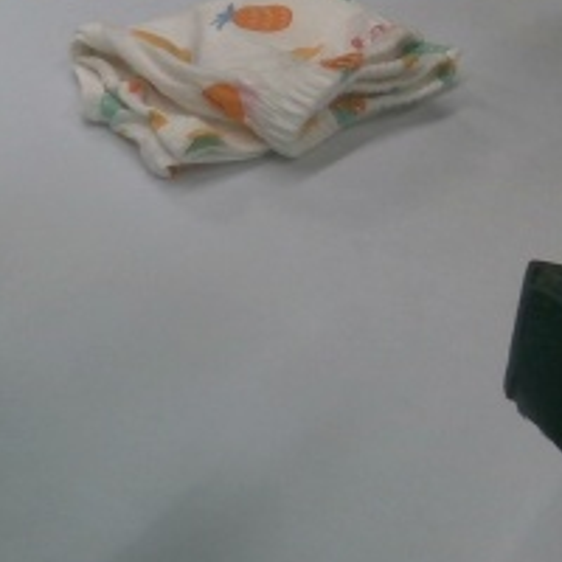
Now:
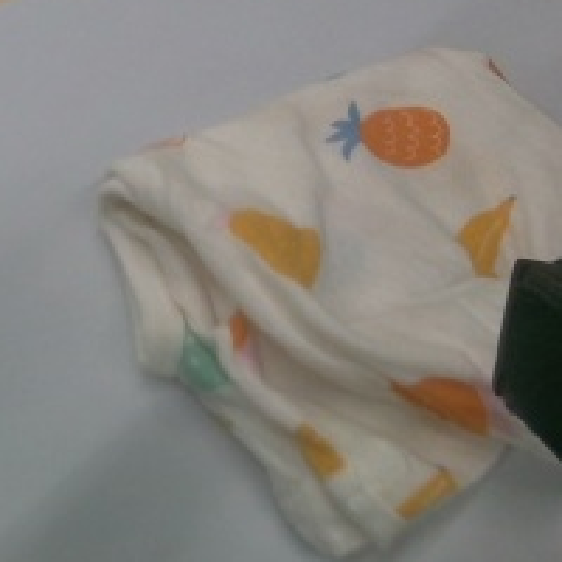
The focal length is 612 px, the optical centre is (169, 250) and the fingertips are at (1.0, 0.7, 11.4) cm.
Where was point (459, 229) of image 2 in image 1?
[288, 51]
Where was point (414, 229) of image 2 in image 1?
[256, 53]
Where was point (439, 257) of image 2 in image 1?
[266, 61]
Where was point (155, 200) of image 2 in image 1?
[99, 39]
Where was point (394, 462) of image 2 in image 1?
[191, 120]
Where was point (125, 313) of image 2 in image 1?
[79, 105]
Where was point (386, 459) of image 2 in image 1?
[188, 120]
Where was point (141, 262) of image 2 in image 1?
[89, 73]
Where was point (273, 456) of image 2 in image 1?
[139, 133]
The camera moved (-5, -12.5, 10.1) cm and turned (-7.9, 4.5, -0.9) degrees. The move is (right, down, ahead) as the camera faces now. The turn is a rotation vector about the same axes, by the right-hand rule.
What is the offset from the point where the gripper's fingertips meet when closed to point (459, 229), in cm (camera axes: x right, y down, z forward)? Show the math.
Same point in image 1: (288, 51)
Lens distortion: small
With the camera's turn undone = (288, 51) rotated by (7.9, -4.5, 0.9) degrees = (248, -42)
Shift in y = -42 - 229 = -271 px
Pixels from centre = -42 - 250 = -292 px
Depth = (focal length × move down - pixels from centre × move ahead) / shift = (612 × (-12.5) - (-292) × 10.1) / (-271) = (-7650 - (-2949.2)) / (-271) = -4700.8 / (-271) = 17.3 cm
Right of the camera = (x - centre x) × depth / focal length = (459 - 169) × 17.3 / 612 = 8.2 cm
Down from the camera = (y - centre y) × depth / focal length = (229 - 250) × 17.3 / 612 = -0.6 cm
From the fingertips = (right, down, depth) - fingertips = (8.2, -0.6, 17.3) - (1.0, 0.7, 11.4) = (7.2, -1.3, 5.9) cm
Between the fingers? no
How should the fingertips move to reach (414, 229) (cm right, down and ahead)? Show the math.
Same point in image 1: (256, 53)
Lens distortion: small
With the camera's turn undone = (256, 53) rotated by (7.9, -4.5, 0.9) degrees = (215, -42)
Shift in y = -42 - 229 = -271 px
Pixels from centre = -42 - 250 = -292 px
Depth = (focal length × move down - pixels from centre × move ahead) / shift = (612 × (-12.5) - (-292) × 10.1) / (-271) = (-7650 - (-2949.2)) / (-271) = -4700.8 / (-271) = 17.3 cm
Right of the camera = (x - centre x) × depth / focal length = (414 - 169) × 17.3 / 612 = 6.9 cm
Down from the camera = (y - centre y) × depth / focal length = (229 - 250) × 17.3 / 612 = -0.6 cm
From the fingertips = (right, down, depth) - fingertips = (6.9, -0.6, 17.3) - (1.0, 0.7, 11.4) = (5.9, -1.3, 5.9) cm
Between the fingers? no
